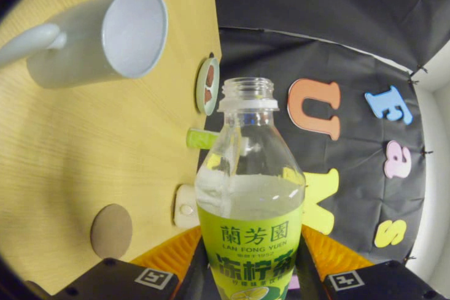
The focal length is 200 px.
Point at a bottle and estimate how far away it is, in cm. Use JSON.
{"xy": [251, 178], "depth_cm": 9.1}
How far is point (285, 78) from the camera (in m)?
0.83
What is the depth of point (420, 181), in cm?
83.1
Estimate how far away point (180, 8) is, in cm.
31.4
